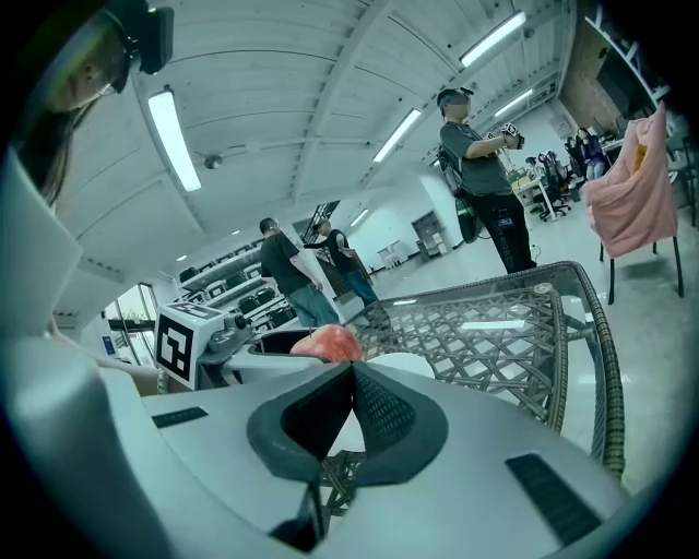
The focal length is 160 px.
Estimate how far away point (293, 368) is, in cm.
12.1
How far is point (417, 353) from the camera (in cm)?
25.2
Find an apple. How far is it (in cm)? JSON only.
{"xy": [327, 343], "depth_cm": 15.7}
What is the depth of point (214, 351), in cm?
12.5
